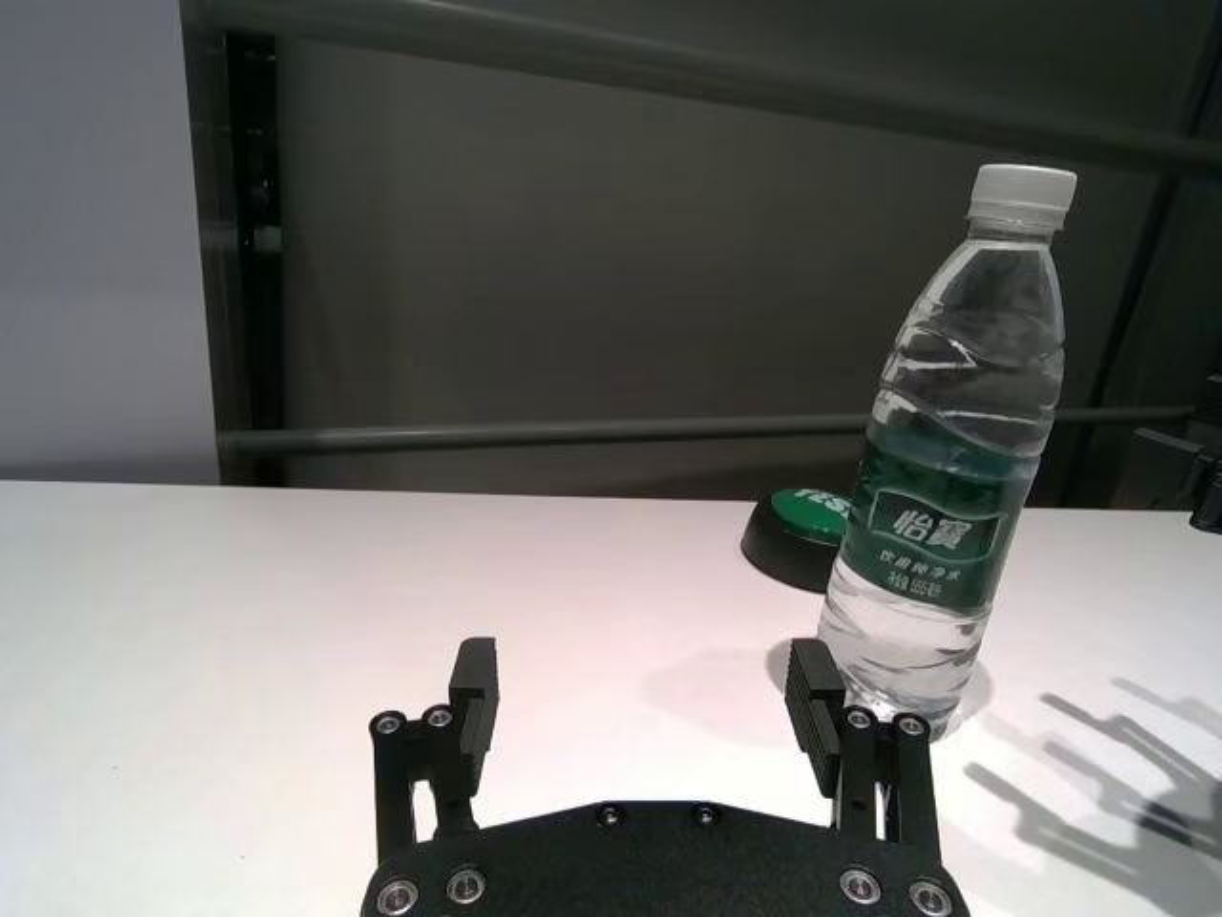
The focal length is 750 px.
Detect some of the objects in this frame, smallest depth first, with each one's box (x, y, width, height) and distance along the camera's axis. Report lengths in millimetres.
1. clear plastic water bottle: [819, 164, 258, 570]; 259 mm
2. green and black button: [741, 489, 109, 103]; 426 mm

